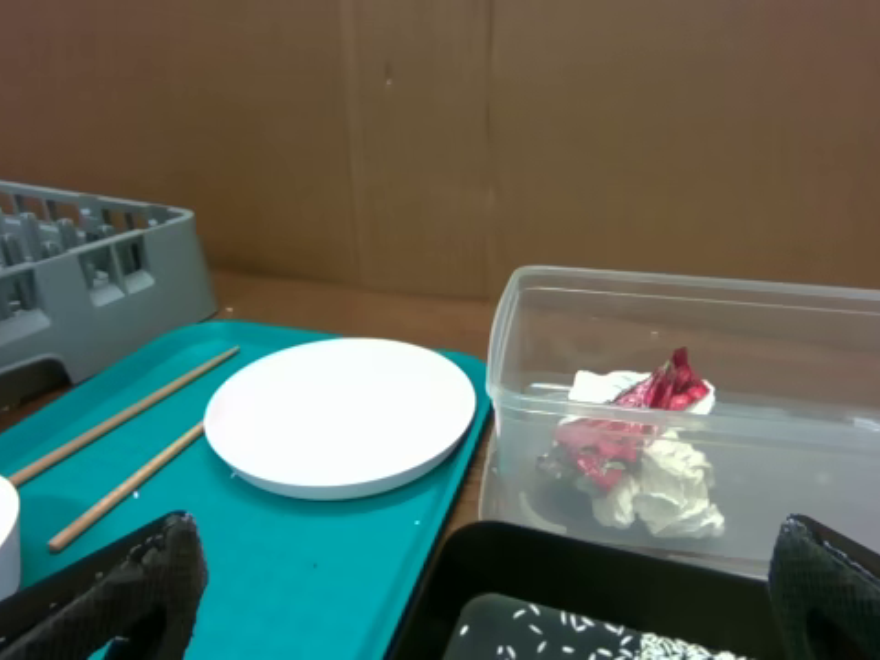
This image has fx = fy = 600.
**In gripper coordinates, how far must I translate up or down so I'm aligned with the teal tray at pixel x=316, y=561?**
Down: 17.6 cm

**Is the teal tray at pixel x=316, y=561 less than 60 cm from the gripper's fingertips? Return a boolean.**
True

